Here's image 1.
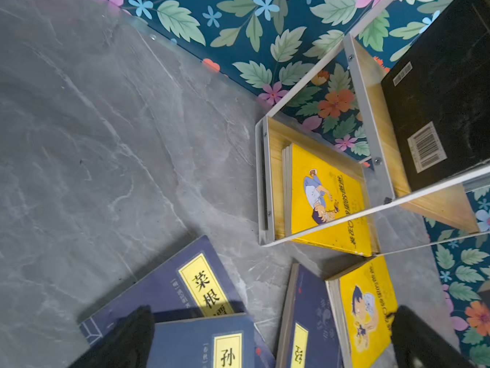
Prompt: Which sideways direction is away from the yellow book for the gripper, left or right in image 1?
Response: Left.

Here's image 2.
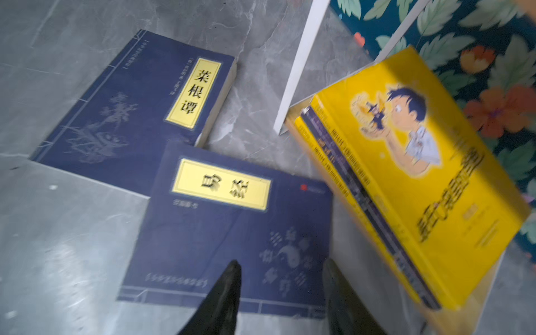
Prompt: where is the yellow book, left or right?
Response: Right.

